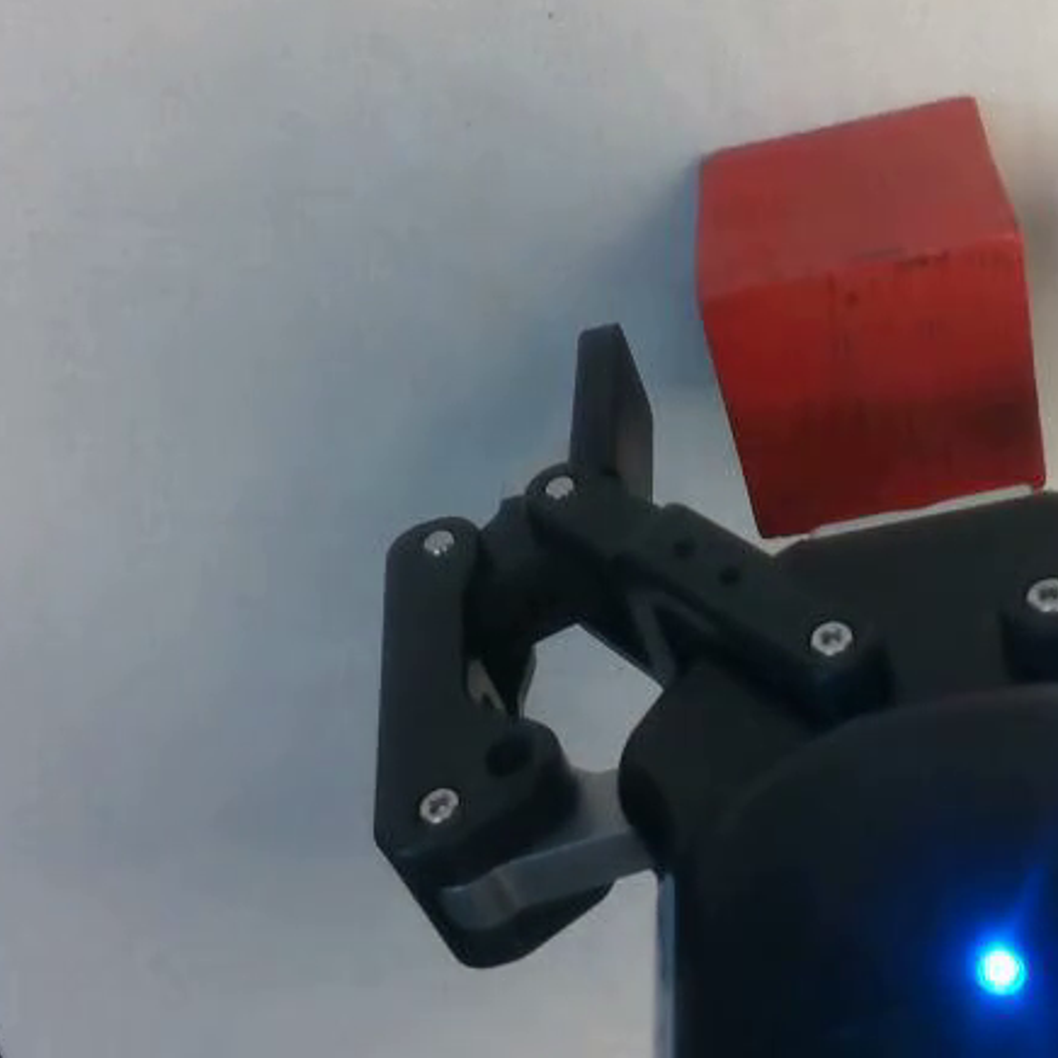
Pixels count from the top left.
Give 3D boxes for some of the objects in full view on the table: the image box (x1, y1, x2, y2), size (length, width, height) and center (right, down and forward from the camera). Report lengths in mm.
1. red cube: [696, 99, 1043, 536], [47, 45, 54], [57, -38, 241] mm

